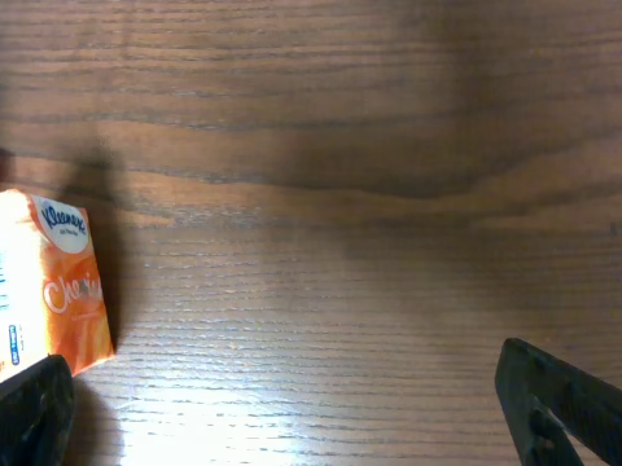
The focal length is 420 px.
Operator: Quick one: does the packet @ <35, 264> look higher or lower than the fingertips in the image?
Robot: higher
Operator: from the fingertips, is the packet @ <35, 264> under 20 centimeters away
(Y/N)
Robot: Y
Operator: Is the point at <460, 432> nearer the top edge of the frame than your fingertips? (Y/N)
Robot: N
